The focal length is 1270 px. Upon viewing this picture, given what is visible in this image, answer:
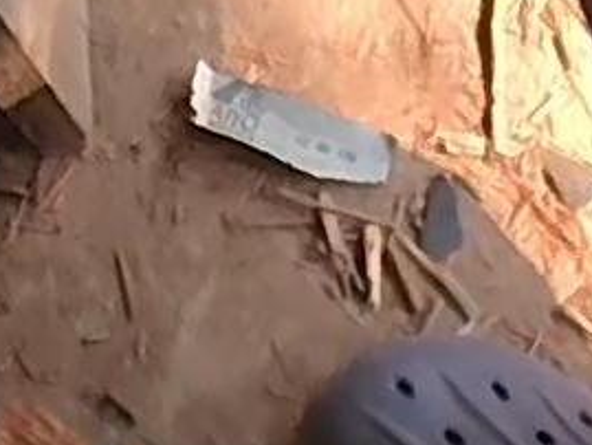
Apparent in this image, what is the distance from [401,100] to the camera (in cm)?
66.3

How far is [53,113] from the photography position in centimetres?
58.4

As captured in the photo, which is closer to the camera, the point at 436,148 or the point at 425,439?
the point at 425,439

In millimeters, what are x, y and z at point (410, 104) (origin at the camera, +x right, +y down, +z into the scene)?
(58, -60, 662)

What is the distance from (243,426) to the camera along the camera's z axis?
600 millimetres

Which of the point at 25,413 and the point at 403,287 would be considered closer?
the point at 25,413

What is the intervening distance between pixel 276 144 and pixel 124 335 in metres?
0.12

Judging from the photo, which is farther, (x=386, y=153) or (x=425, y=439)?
(x=386, y=153)

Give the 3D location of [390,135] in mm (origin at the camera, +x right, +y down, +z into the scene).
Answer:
(48, -44, 655)

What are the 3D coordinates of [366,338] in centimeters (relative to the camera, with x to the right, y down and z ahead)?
(3.4, 5.6, 62.3)

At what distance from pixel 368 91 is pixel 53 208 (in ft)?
0.56

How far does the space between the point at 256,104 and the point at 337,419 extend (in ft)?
0.60

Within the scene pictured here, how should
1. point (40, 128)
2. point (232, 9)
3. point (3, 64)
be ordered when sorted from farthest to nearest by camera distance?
1. point (232, 9)
2. point (40, 128)
3. point (3, 64)

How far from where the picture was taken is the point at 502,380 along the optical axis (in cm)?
57.0

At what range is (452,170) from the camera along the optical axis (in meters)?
0.65

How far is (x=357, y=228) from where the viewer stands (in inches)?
24.88

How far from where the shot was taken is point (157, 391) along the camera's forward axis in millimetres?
604

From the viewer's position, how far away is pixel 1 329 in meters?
0.61

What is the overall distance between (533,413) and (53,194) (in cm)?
25.5

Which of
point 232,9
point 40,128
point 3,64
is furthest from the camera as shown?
point 232,9

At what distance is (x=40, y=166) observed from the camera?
63.9 centimetres

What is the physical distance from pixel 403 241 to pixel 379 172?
37 mm

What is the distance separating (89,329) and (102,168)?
84 mm
